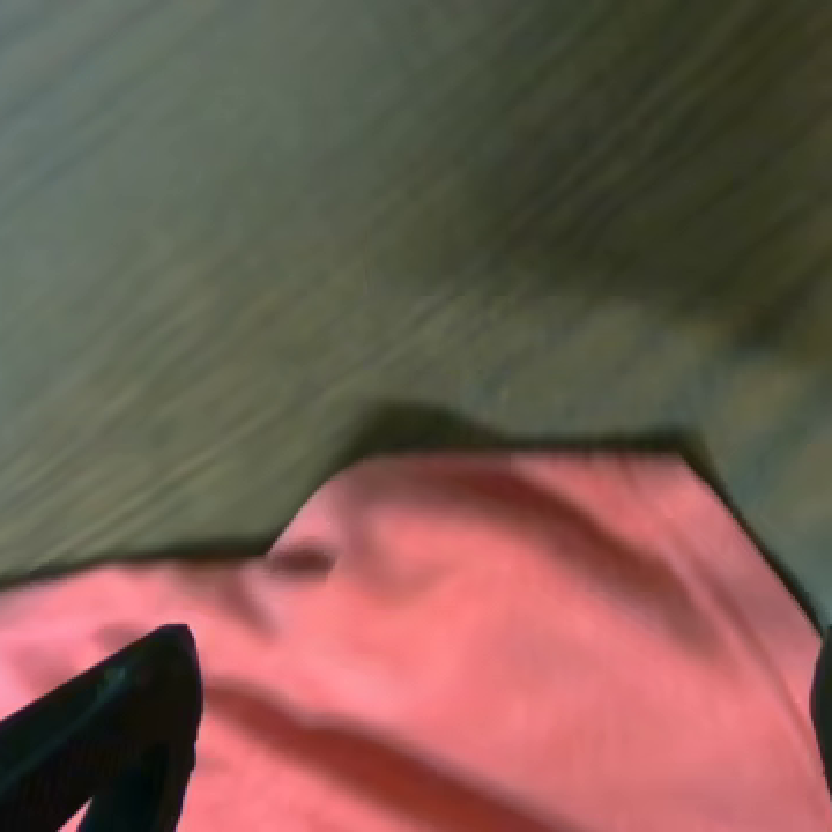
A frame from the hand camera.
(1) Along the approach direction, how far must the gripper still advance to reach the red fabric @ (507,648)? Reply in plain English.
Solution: I'd say 7.6 centimetres.
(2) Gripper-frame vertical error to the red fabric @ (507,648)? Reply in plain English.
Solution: It's 6.2 centimetres down.
